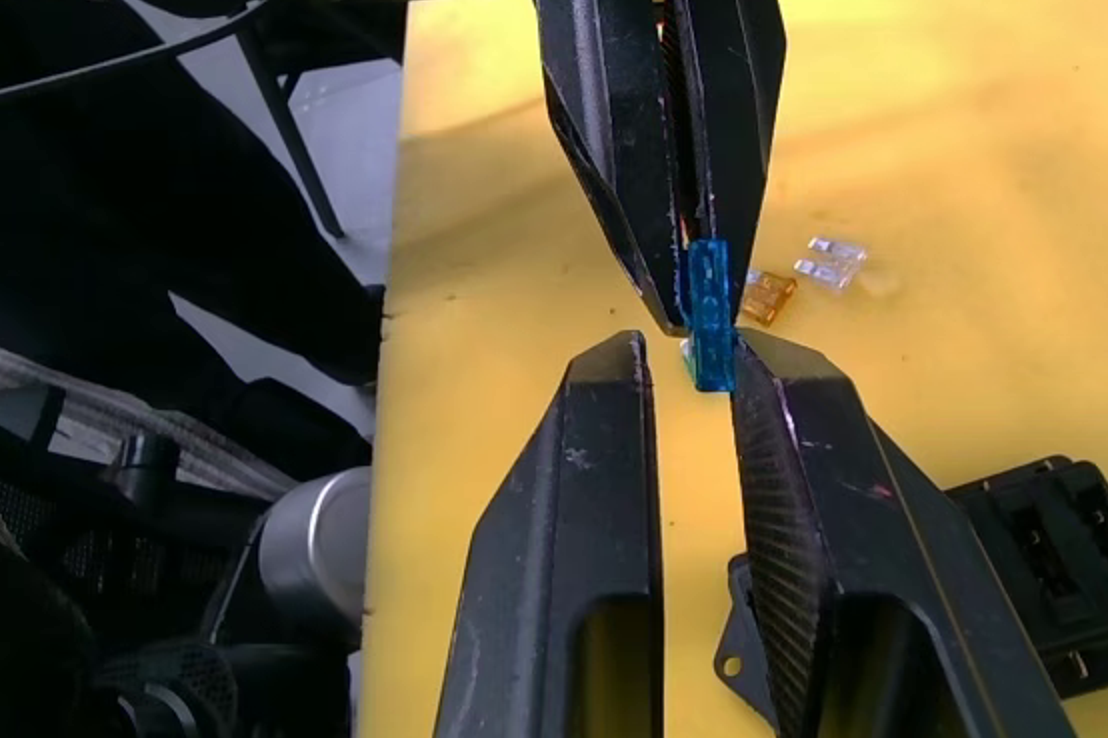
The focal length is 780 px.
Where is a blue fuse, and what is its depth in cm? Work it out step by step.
Location: (711, 309)
Opposite edges: (706, 238), (710, 392)
Size in the image = sqrt((710 - 706)**2 + (392 - 238)**2) = 154 px
True size ~ 1.9 cm
Depth = focal length * true size / size in the image = 780 * 1.9 / 154 = 9.6 cm
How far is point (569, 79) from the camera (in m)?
0.102
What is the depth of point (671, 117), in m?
0.101
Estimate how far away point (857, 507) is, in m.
0.064
